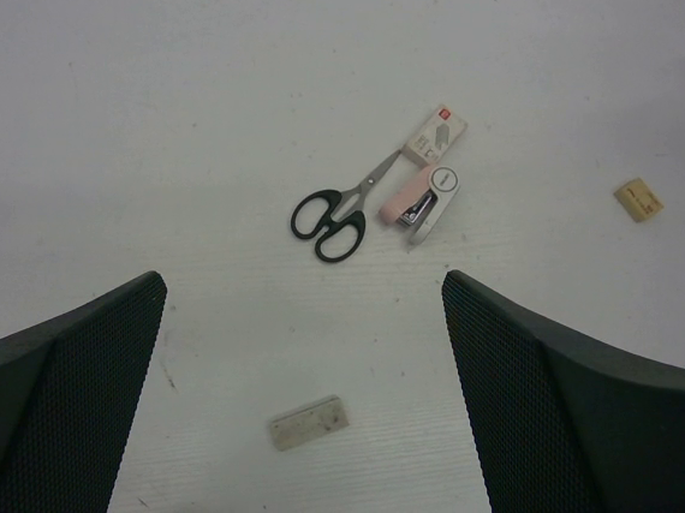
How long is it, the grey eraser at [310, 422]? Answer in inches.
2.2 in, roughly.
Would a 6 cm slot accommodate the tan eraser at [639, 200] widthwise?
yep
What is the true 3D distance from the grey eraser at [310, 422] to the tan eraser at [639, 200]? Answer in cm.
Around 32.8 cm.
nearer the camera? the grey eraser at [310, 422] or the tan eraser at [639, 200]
The grey eraser, I think.
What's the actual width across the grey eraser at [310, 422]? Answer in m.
It's about 0.025 m across.
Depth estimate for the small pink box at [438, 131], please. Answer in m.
That's 0.394 m.
